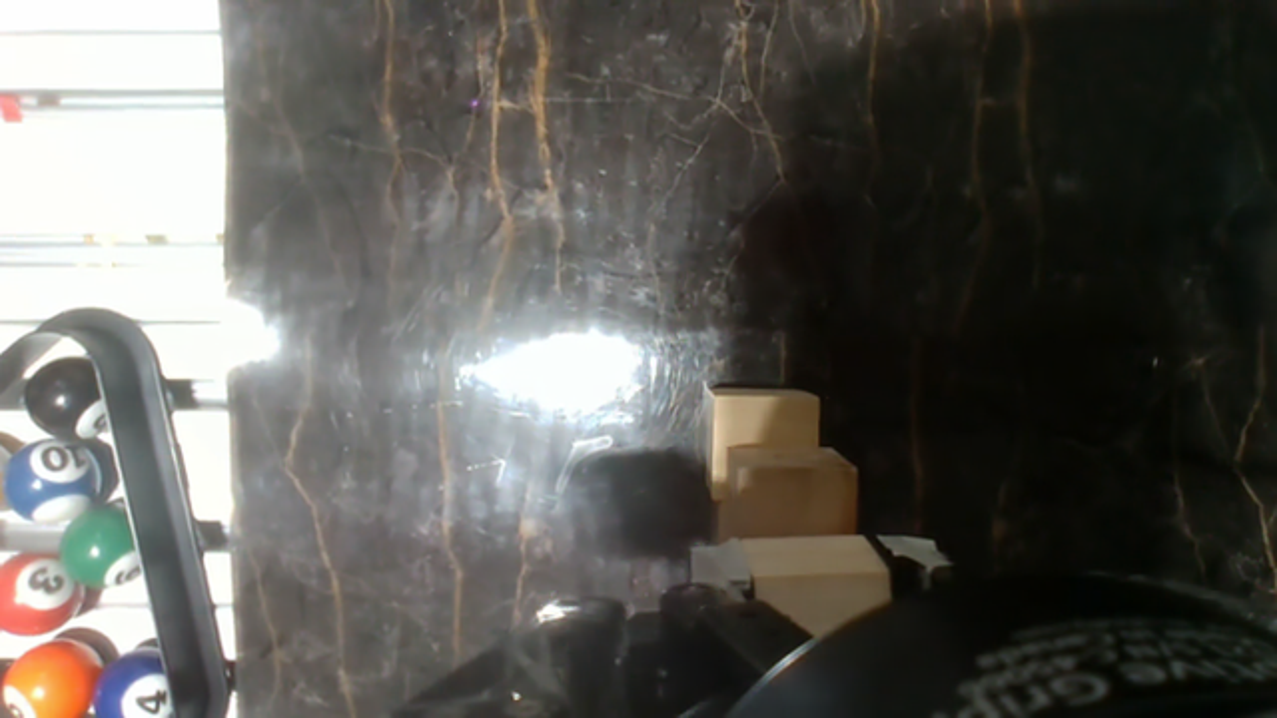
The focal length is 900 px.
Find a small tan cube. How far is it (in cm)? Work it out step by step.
Pixel: (791, 485)
Edges: (725, 494), (856, 494)
Apparent size = 856 - 725 = 131 px
Actual size ≈ 3.2 cm
Depth = focal length · actual size / apparent size = 900 · 3.2 / 131 = 22.0 cm
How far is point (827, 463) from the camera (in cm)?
22.6
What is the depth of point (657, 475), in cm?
28.1
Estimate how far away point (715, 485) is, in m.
0.249
